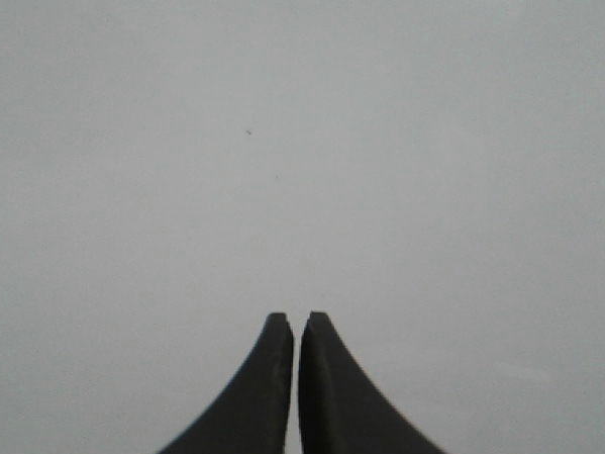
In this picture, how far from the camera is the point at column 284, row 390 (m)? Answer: ~0.084 m
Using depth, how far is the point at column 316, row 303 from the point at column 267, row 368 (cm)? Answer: ~18.7 cm
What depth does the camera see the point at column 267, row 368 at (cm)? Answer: ~8.7 cm
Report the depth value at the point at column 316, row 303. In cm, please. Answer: ~27.3 cm
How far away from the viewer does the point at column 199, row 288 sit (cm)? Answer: ~26.7 cm
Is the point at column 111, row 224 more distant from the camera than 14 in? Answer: no
